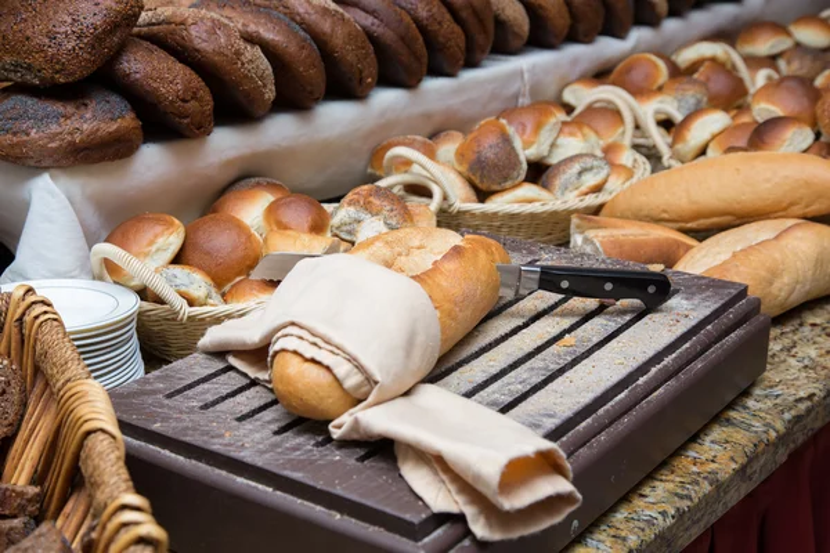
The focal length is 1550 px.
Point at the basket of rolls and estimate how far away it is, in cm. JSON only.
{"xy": [231, 250], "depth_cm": 148.5}
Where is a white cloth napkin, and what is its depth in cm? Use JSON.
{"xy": [393, 396], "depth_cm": 112.7}
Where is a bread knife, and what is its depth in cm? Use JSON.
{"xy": [533, 278], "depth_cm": 131.5}
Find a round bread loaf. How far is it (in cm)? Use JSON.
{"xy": [213, 55], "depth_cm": 151.9}
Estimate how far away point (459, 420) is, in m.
1.09
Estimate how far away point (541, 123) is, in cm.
180.9
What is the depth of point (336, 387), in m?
1.11
